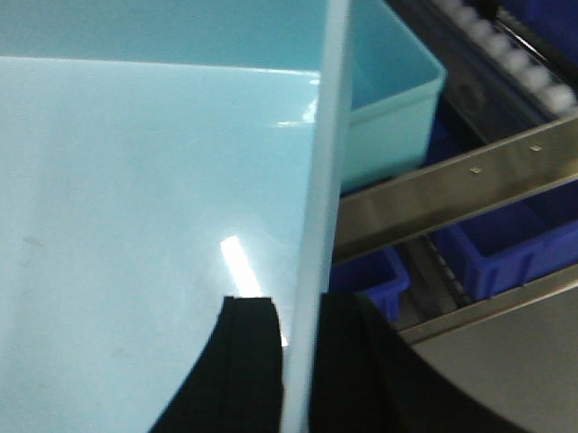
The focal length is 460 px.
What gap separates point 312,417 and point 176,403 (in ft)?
0.075

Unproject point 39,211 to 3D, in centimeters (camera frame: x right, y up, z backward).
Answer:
(-11.9, 0.3, -22.2)

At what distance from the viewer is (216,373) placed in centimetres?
8.3

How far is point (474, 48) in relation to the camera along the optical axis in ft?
1.754

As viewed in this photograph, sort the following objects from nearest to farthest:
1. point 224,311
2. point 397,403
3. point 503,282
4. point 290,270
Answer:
point 397,403 < point 224,311 < point 290,270 < point 503,282

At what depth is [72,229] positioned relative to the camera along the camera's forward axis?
22.2 cm

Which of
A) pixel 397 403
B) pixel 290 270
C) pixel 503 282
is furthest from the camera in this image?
pixel 503 282

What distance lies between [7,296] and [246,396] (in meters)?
0.189

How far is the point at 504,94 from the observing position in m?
0.479

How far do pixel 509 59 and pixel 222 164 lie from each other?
420 millimetres

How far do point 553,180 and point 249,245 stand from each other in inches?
14.24

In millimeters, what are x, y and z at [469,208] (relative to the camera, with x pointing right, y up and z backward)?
(177, 8, -452)

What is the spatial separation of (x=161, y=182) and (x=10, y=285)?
0.277 ft

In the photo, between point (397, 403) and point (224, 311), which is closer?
point (397, 403)

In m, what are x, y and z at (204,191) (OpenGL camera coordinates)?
(-0.041, 0.012, -0.222)

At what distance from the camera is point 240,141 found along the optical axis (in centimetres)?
22.4

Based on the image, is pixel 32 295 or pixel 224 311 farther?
pixel 32 295

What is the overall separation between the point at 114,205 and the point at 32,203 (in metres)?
0.038

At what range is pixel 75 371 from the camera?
0.704ft

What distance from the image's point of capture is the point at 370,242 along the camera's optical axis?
0.456 metres

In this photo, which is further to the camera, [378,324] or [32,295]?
[32,295]

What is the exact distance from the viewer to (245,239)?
0.716 ft

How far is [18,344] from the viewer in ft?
0.706
